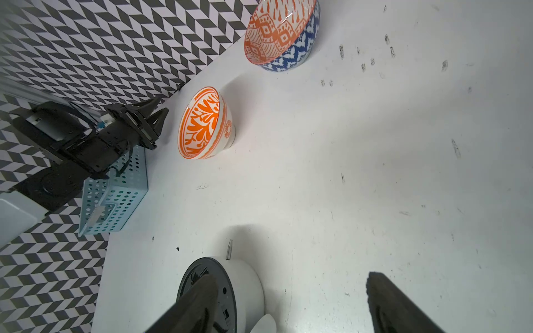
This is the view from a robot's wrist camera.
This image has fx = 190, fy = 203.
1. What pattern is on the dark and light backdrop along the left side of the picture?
Black, white and grey geometric shapes
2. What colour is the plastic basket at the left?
The plastic basket is light blue.
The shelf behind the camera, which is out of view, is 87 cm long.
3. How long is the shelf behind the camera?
The shelf behind the camera is 87 cm long.
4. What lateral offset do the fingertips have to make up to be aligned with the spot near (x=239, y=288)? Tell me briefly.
Best guess: 4.8cm left.
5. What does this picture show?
A pale tabletop holds two patterned bowls, a basket and a round white object with a dark face, with a black robot arm at the left and dark gripper fingers at the bottom edge.
